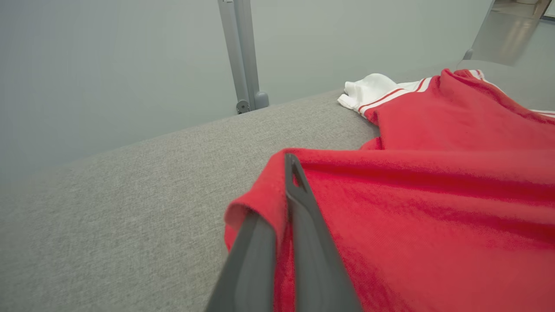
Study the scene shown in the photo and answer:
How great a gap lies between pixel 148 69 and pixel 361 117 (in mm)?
448

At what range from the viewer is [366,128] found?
0.752ft

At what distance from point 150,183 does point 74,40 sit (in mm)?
397

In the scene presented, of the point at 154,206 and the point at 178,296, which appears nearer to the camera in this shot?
the point at 178,296

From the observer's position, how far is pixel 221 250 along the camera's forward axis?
5.27 inches

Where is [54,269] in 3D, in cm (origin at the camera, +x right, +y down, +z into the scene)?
(-14.9, 8.2, 12.8)

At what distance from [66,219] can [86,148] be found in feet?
1.382

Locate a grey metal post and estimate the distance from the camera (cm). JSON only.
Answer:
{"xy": [243, 56], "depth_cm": 53.2}

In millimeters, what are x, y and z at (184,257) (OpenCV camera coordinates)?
(-60, 70, 132)

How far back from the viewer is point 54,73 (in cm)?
37.8

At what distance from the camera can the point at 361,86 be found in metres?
0.291

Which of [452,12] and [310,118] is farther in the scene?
[452,12]

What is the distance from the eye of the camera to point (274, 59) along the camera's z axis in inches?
22.39

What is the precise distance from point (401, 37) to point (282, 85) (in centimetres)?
44.5

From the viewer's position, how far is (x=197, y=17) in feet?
1.432

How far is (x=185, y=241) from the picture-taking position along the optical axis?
0.140 m

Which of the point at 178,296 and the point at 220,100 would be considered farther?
the point at 220,100

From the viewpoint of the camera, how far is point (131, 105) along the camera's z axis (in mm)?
470
